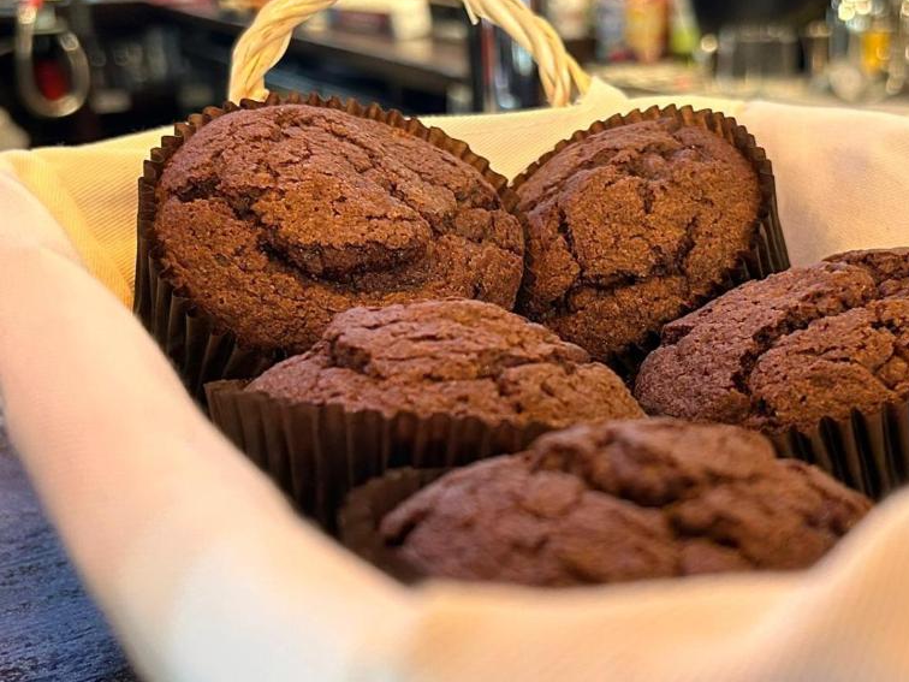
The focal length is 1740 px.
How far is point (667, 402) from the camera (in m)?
0.315
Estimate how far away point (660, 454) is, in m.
0.249
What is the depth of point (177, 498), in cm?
23.7
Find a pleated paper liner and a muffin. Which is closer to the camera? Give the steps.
Pleated paper liner: at (173, 300), depth ~ 32.4 cm
Muffin: at (607, 511), depth ~ 24.4 cm
Comparison: 24.4 < 32.4
Closer: muffin
